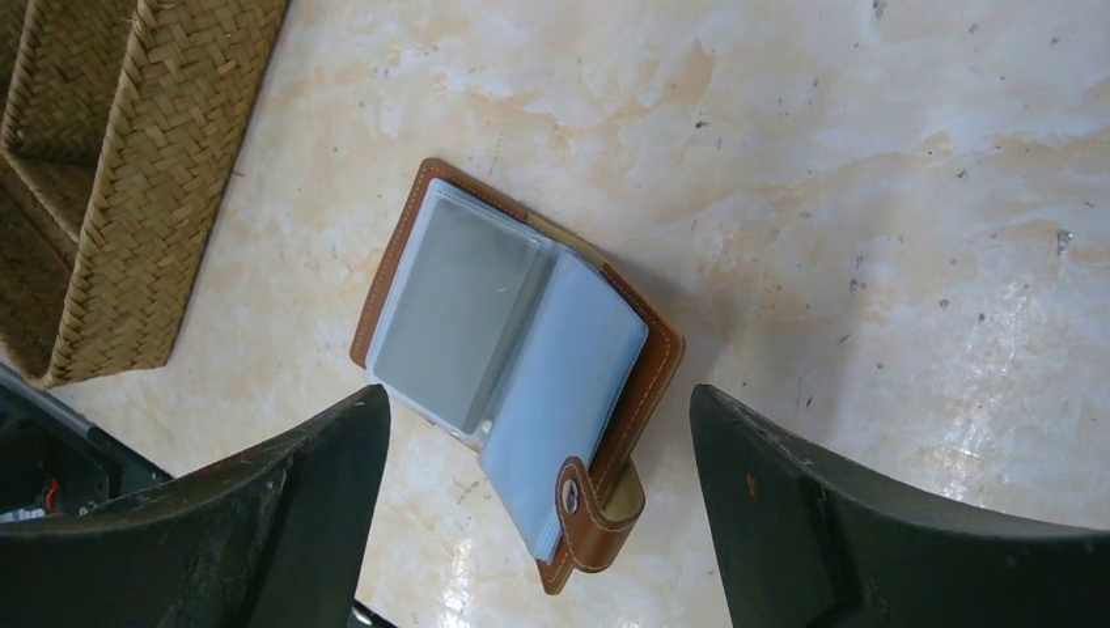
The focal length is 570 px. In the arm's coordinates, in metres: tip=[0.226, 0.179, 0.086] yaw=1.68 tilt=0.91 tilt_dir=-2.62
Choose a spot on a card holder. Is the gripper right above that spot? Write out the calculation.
Card holder: pixel (584, 496)
Going straight down, the gripper lands at: (588, 378)
Error right in the image ≈ 0.011 m
Error up in the image ≈ -0.025 m
Image right, in the arm's axes = (cos(yaw), sin(yaw)) = (cos(1.68), sin(1.68)) = (-0.109, 0.994)
Image up, in the arm's axes = (-sin(yaw), cos(yaw)) = (-0.994, -0.109)
Move = error right × image right + error up × image up = 0.011 × (-0.109, 0.994) + (-0.025) × (-0.994, -0.109) = (0.024, 0.014) m
New position = tip + move = (0.226, 0.179) + (0.024, 0.014) = (0.250, 0.193) m
Length of the move = √(0.024² + 0.014²) = 0.028 m
Lined up (within 0.02 m)? 0.028 ≥ 0.02, so no
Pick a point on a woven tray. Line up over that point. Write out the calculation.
Woven tray: pixel (136, 72)
Going straight down, the gripper lands at: (588, 378)
Error right in the image ≈ -0.201 m
Error up in the image ≈ 0.119 m
Image right, in the arm's axes = (cos(yaw), sin(yaw)) = (cos(1.68), sin(1.68)) = (-0.109, 0.994)
Image up, in the arm's axes = (-sin(yaw), cos(yaw)) = (-0.994, -0.109)
Move = error right × image right + error up × image up = -0.201 × (-0.109, 0.994) + 0.119 × (-0.994, -0.109) = (-0.096, -0.213) m
New position = tip + move = (0.226, 0.179) + (-0.096, -0.213) = (0.130, -0.034) m
Length of the move = √((-0.096)² + (-0.213)²) = 0.234 m
Lined up already (within 0.02 m)? 0.234 ≥ 0.02, so no
